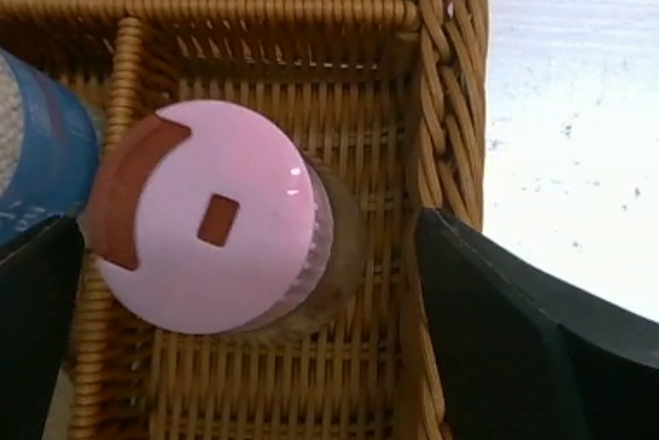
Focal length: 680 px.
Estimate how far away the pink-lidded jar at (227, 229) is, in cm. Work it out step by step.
Real size ~ 4.5 cm
Endpoints: (147, 321), (298, 149)
Apparent size = sqrt((298 - 147)**2 + (321 - 149)**2) = 229 px
Distance = focal length * real size / apparent size = 680 * 4.5 / 229 = 13.4 cm
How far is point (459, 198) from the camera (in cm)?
18.1
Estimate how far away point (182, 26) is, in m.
0.213
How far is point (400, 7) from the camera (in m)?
0.194
